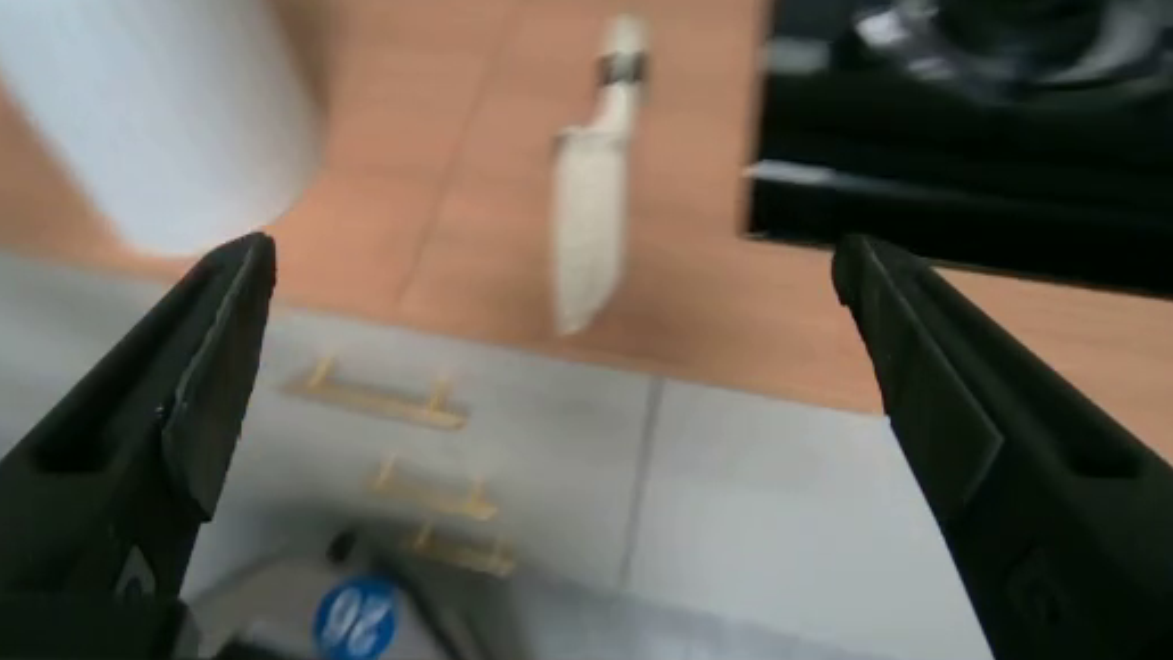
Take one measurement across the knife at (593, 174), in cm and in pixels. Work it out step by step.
Physical size ≈ 4.6 cm
Edge pixels: (555, 170), (627, 178)
Apparent size = √((627 - 555)² + (178 - 170)²) = 72 px
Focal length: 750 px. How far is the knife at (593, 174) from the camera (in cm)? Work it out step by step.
Distance from the camera = focal length × physical size / apparent size = 750 × 4.6 / 72 = 47.9 cm
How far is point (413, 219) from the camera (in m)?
0.478
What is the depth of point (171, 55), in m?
0.370
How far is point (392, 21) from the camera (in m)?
0.584
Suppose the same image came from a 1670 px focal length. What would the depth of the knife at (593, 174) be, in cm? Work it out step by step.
Distance from the camera = focal length × physical size / apparent size = 1670 × 4.6 / 72 = 106.7 cm
